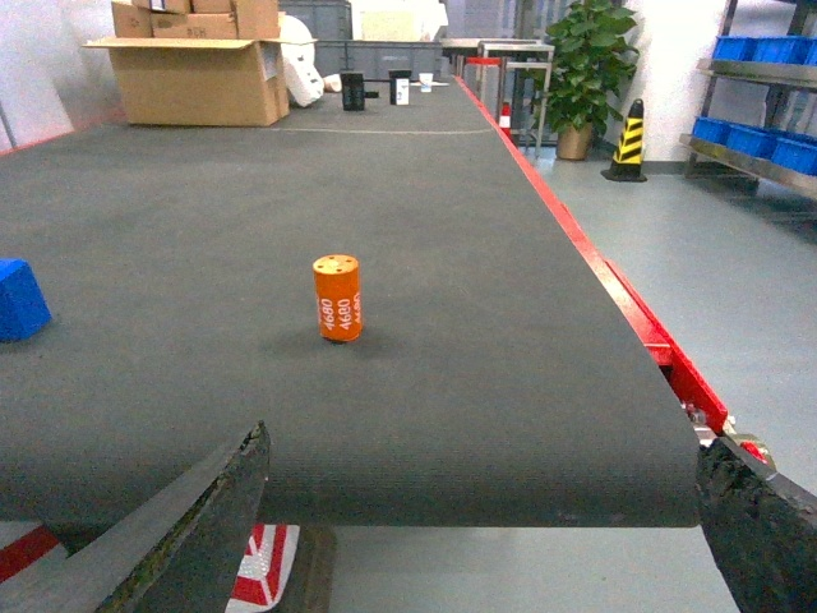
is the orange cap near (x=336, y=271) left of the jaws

Yep

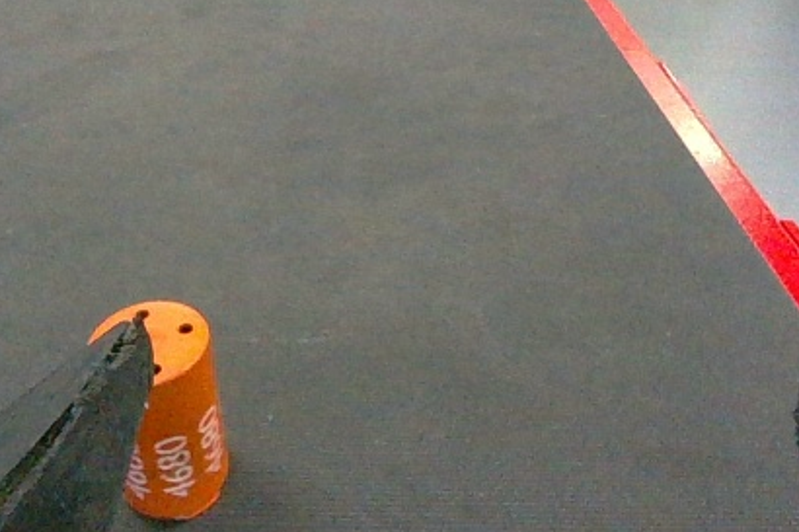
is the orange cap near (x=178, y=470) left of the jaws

Yep

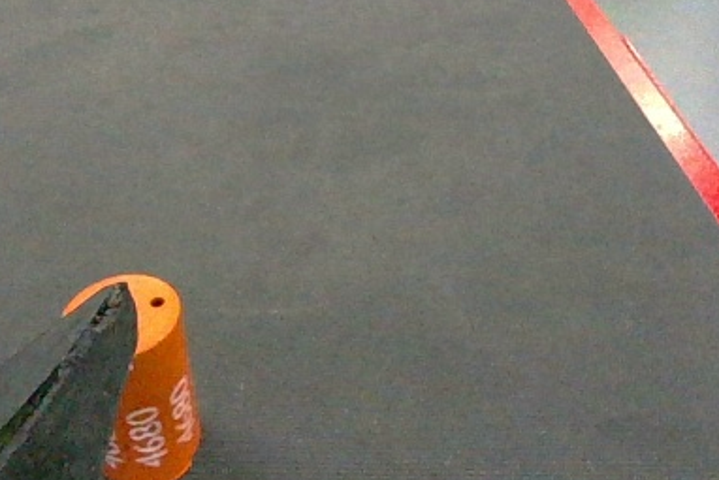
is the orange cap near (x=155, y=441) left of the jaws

Yep

